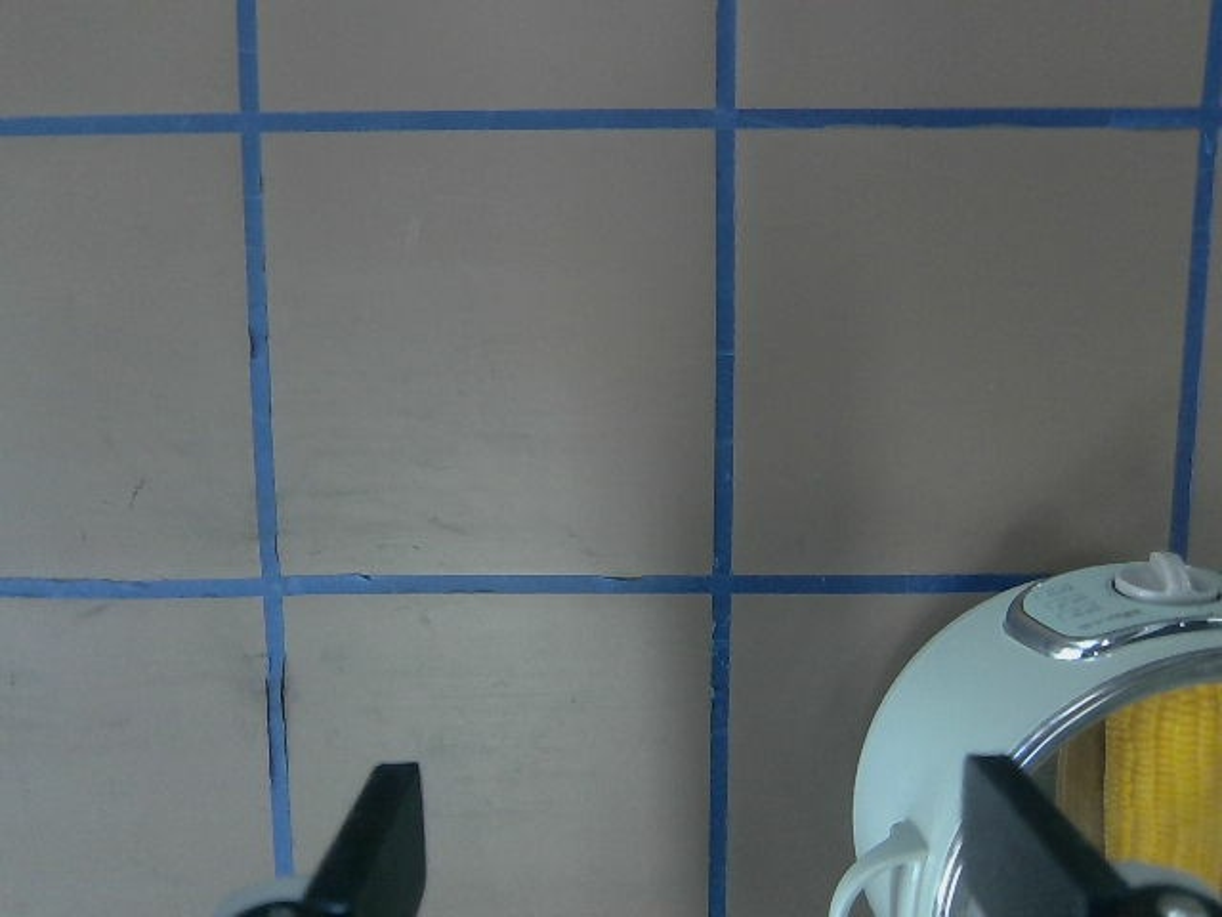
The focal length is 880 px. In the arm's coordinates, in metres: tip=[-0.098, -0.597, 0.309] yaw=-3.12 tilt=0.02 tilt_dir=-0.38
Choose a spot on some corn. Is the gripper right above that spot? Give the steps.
Corn: at (1165, 740)
Where the gripper would land: (651, 514)
Error right in the picture ≈ 0.220 m
Error up in the picture ≈ -0.087 m
Picture right, in the arm's axes = (cos(yaw), sin(yaw)) = (cos(-3.12), sin(-3.12)) = (-1.000, -0.022)
Picture up, in the arm's axes = (-sin(yaw), cos(yaw)) = (0.022, -1.000)
Move = error right · picture right + error up · picture up = 0.220 · (-1.000, -0.022) + (-0.087) · (0.022, -1.000) = (-0.222, 0.082) m
Goal = tip + move = (-0.098, -0.597) + (-0.222, 0.082) = (-0.320, -0.515) m
Distance to move = √((-0.222)² + 0.082²) = 0.237 m
Lined up (within 0.02 m)? 0.237 ≥ 0.02, so no
